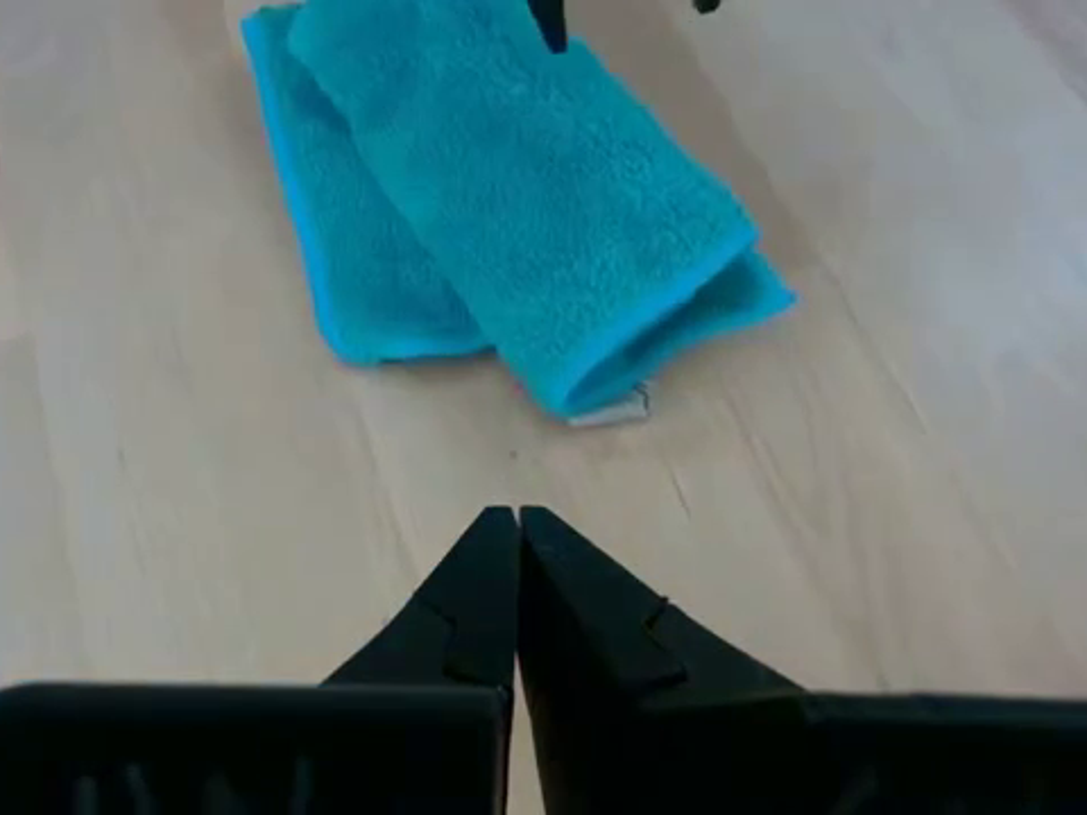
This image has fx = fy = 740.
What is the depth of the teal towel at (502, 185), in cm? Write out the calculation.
Real span ≈ 7.3 cm
Edge pixels: (421, 243), (630, 95)
Span in pixels = √((630 - 421)² + (243 - 95)²) = 256 px
Distance from the camera = focal length · real span / span in pixels = 740 · 7.3 / 256 = 21.1 cm
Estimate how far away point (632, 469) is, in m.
0.20
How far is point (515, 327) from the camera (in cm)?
19.6
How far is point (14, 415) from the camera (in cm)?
22.5
